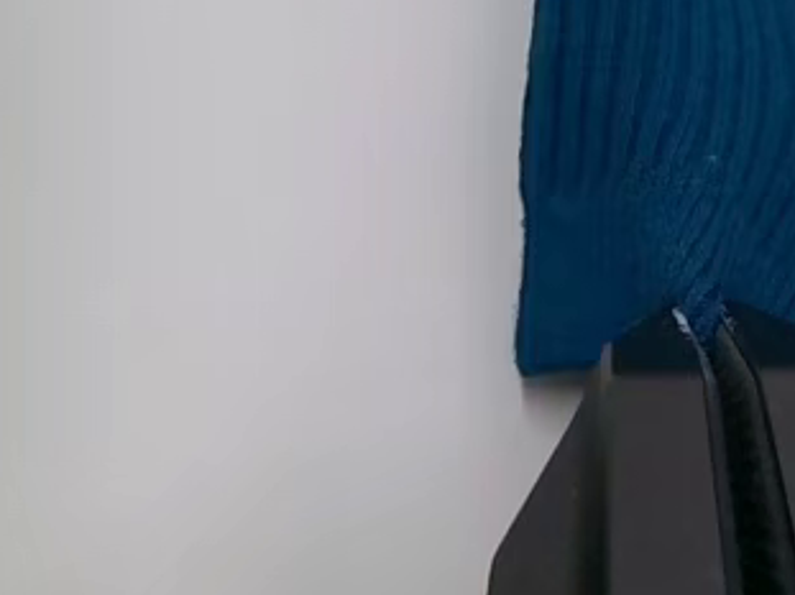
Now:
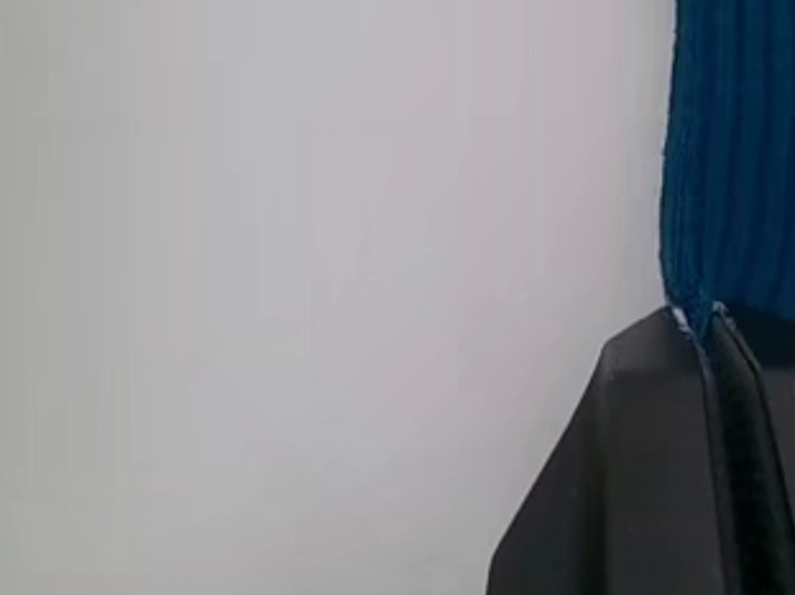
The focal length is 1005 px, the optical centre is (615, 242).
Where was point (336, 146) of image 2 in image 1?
[195, 110]
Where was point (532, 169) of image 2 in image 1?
[377, 131]
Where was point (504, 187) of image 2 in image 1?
[351, 148]
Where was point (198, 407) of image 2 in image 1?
[60, 348]
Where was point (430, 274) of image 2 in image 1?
[280, 227]
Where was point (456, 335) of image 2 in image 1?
[302, 282]
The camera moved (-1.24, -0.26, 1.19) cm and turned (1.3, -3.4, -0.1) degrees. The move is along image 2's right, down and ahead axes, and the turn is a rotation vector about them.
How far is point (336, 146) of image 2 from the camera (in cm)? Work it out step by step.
In image 1: (195, 110)
Lens distortion: small
Corrected for the turn = (195, 110) rotated by (-1.3, 3.4, 0.1) degrees = (265, 135)
Disparity in x = 265 − 336 = -71 px
Pixels from centre = 265 − 615 = -350 px
Depth = (focal length × move right − pixels from centre × move ahead) ÷ disparity = (1005 × (-1.24) − (-350) × 1.19) ÷ (-71) = (-1246.2 − (-416.5)) ÷ (-71) = -829.7 ÷ (-71) = 11.7 cm
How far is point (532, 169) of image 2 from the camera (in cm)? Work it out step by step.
In image 1: (377, 131)
Lens distortion: small
Corrected for the turn = (377, 131) rotated by (-1.3, 3.4, 0.1) degrees = (440, 155)
Disparity in x = 440 − 532 = -92 px
Pixels from centre = 440 − 615 = -175 px
Depth = (focal length × move right − pixels from centre × move ahead) ÷ disparity = (1005 × (-1.24) − (-175) × 1.19) ÷ (-92) = (-1246.2 − (-208.25)) ÷ (-92) = -1037.95 ÷ (-92) = 11.3 cm
